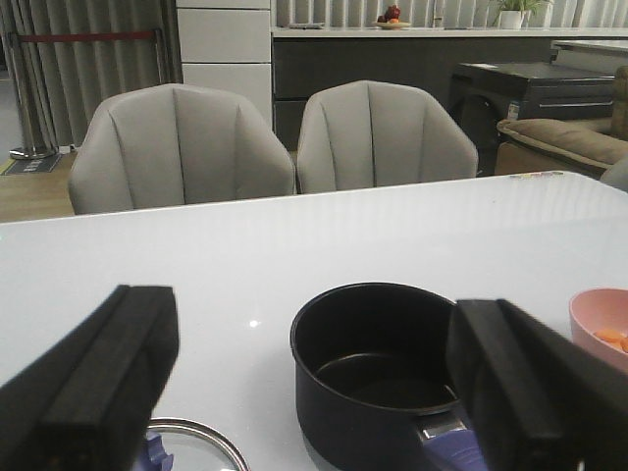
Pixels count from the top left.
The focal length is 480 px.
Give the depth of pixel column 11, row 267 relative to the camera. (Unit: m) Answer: approx. 0.688 metres
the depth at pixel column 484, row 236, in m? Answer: approx. 0.800 metres
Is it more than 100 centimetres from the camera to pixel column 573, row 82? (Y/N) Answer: Y
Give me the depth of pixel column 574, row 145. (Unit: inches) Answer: approx. 65.1 inches
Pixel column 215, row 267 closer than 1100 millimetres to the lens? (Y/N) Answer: Y
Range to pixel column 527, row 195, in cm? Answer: approx. 97.3 centimetres
